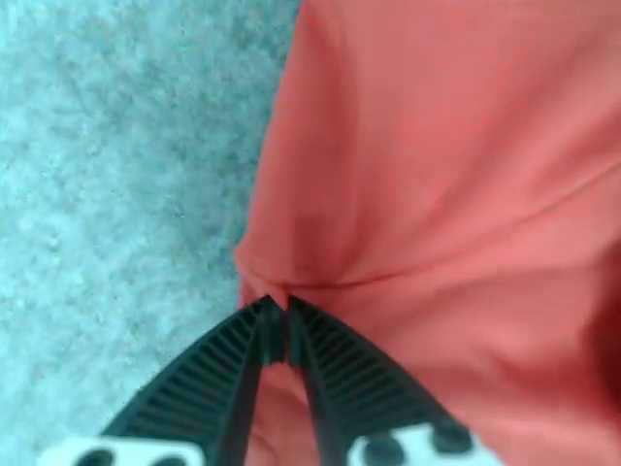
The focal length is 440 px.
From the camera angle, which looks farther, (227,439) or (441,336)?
(441,336)

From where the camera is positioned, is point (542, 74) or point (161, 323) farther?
point (161, 323)

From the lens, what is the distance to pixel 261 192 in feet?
0.397

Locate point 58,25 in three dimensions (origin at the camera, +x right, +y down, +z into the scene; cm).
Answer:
(-7.0, -5.9, 12.3)

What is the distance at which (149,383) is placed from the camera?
92mm

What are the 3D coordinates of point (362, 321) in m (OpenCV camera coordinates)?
(0.016, 0.025, 0.127)

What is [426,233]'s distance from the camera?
0.122m

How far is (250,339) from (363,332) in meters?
0.035

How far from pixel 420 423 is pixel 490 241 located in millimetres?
60

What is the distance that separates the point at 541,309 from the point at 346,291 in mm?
55

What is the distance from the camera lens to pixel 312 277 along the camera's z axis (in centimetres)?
12.6

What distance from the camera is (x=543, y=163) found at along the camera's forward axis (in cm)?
11.6

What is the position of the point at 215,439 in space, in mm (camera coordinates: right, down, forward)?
(-17, 37, 80)

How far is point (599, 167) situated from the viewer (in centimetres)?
11.6

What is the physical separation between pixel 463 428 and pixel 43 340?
0.127 m

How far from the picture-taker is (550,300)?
0.124m

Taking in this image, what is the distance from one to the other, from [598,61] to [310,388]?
0.108 meters

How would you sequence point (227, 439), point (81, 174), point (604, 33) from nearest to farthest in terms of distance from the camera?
point (227, 439), point (604, 33), point (81, 174)

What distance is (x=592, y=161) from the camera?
116mm

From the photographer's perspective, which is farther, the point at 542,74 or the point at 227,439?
the point at 542,74

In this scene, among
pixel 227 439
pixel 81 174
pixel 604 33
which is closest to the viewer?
pixel 227 439

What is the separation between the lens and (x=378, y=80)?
0.114 metres

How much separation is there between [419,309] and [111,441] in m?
0.085
